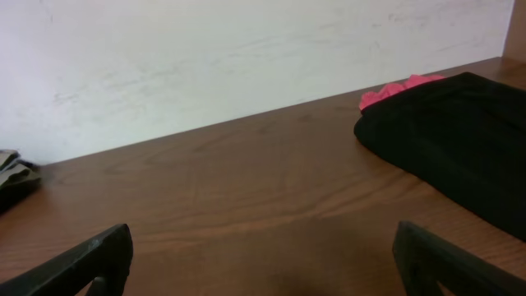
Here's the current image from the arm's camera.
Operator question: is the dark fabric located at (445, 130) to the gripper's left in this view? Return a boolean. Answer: False
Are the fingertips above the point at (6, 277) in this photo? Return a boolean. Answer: True.
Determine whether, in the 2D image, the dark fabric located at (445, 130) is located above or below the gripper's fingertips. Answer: The dark fabric located at (445, 130) appears above the gripper's fingertips in the 2D image.
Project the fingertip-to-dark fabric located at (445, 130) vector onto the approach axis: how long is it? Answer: 27.4 cm or so.
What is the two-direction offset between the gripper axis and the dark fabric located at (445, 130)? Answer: It's 25.5 cm to the right and 6.1 cm down.
